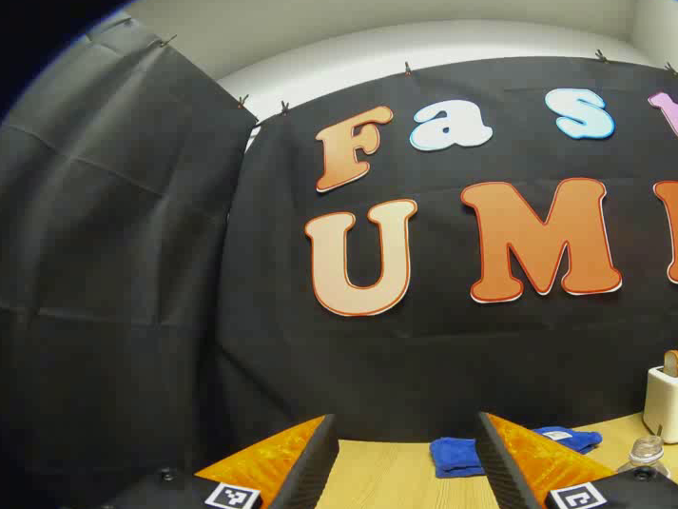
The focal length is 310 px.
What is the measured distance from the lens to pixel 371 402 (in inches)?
26.89

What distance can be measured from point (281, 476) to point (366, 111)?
106.1 cm

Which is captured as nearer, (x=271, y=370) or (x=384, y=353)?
(x=384, y=353)

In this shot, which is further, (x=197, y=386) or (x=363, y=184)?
(x=363, y=184)

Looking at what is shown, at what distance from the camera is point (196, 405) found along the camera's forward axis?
0.629 meters

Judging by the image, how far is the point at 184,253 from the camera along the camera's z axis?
0.767m

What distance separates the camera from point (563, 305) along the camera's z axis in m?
0.531

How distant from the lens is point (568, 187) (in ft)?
1.896

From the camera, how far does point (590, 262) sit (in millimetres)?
518

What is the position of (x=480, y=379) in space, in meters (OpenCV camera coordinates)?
(0.315, 0.322, 0.582)

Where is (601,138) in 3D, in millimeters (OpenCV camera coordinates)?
(702, -418, 564)

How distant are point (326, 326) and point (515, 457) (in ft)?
2.387

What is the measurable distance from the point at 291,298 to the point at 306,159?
50.8 centimetres

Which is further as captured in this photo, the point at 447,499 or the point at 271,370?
the point at 271,370

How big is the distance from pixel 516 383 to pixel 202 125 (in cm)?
127.6

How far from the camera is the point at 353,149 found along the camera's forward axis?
2.970 feet

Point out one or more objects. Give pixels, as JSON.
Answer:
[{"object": "water bottle", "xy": [643, 456]}]

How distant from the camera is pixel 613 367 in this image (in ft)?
1.421
